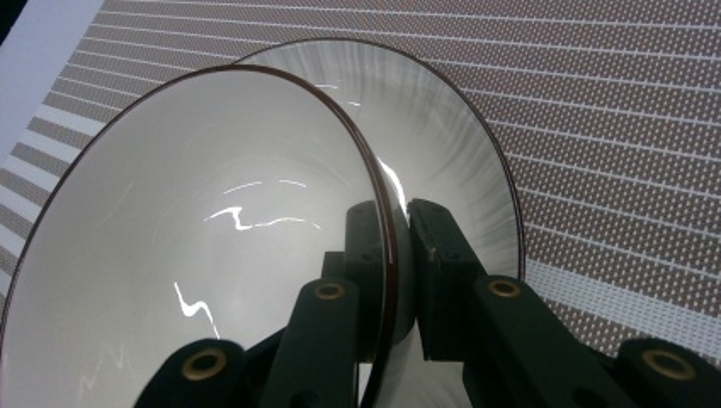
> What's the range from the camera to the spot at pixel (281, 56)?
0.165 meters.
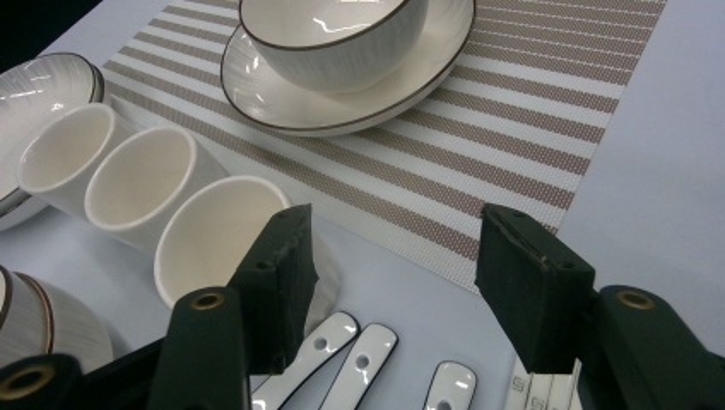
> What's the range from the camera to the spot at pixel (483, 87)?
0.240 meters.
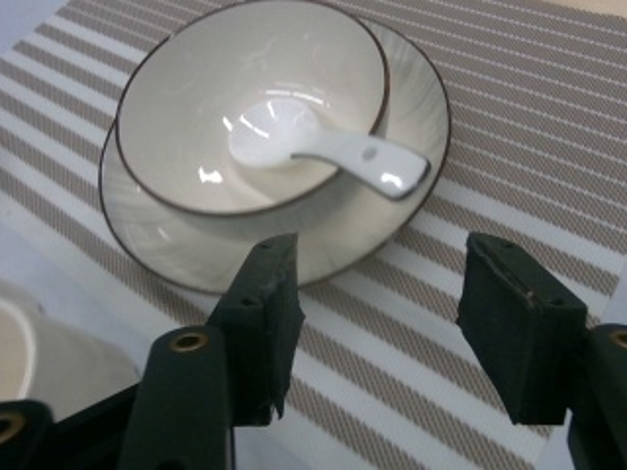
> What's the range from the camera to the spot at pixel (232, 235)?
0.174 meters.
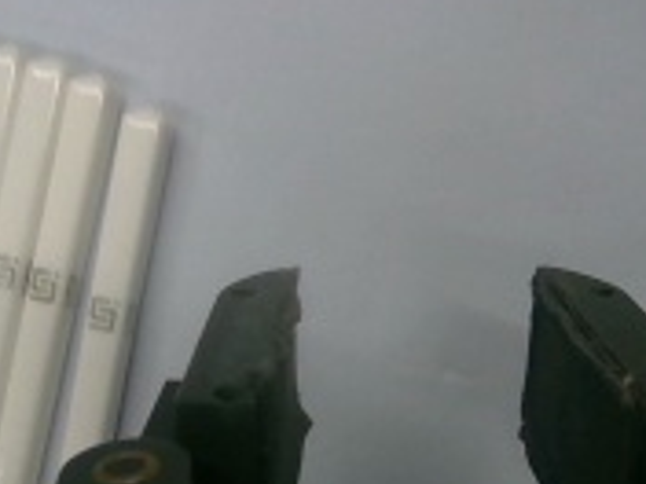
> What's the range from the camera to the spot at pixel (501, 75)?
0.130 meters.
